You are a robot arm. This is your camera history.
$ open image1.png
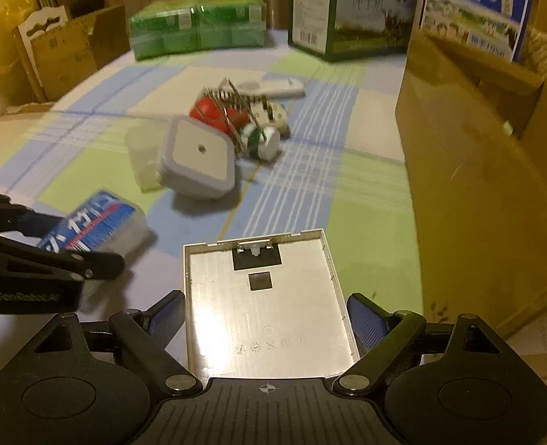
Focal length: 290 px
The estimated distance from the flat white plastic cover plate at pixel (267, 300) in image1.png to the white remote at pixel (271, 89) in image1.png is 30 centimetres.
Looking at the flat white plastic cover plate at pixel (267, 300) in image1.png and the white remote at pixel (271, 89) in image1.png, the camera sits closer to the flat white plastic cover plate.
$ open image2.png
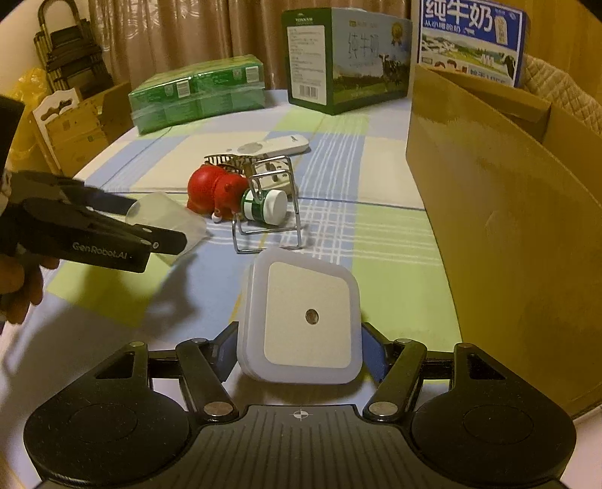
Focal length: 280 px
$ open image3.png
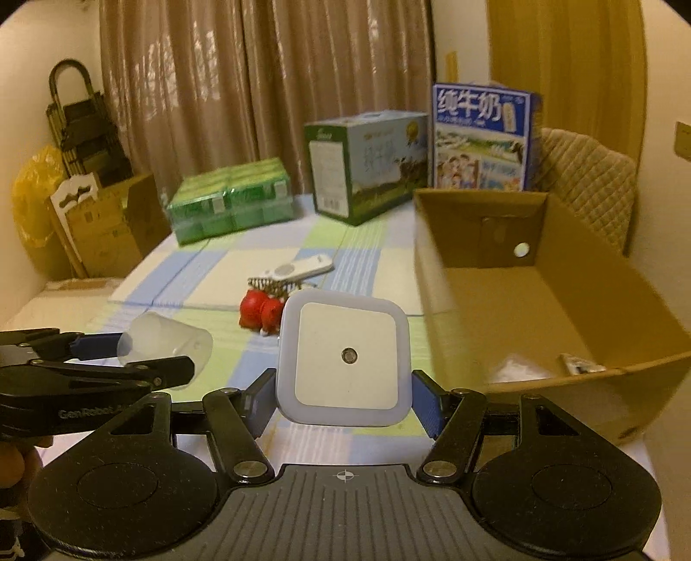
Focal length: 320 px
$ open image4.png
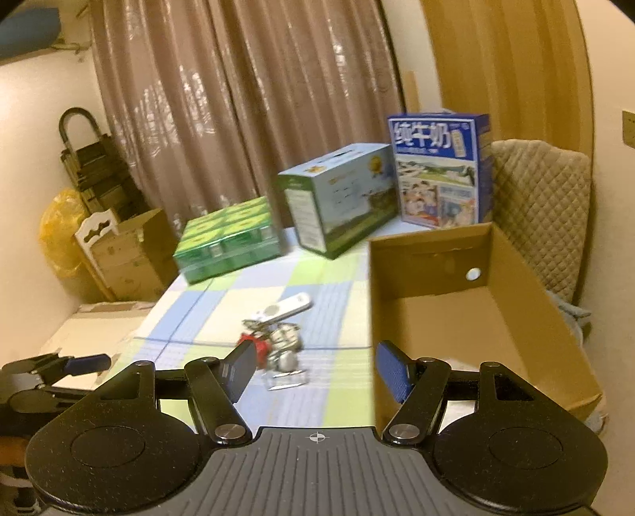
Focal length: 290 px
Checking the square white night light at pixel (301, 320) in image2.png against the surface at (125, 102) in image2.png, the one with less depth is the square white night light at pixel (301, 320) in image2.png.
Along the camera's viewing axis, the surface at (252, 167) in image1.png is 27 centimetres out.
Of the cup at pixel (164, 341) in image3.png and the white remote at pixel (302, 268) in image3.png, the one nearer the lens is the cup.
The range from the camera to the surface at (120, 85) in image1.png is 41 centimetres.
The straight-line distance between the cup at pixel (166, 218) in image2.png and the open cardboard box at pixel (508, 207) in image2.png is 24 centimetres.
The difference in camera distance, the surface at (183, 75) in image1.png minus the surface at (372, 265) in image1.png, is 22 centimetres.
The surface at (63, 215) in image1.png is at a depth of 23 centimetres.
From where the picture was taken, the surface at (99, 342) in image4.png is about 108 centimetres away.
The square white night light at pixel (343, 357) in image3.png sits 13 centimetres from the camera.
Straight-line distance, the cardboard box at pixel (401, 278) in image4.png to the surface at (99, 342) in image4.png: 132 centimetres.
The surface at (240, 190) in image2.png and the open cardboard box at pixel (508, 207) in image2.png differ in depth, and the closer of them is the open cardboard box at pixel (508, 207) in image2.png.
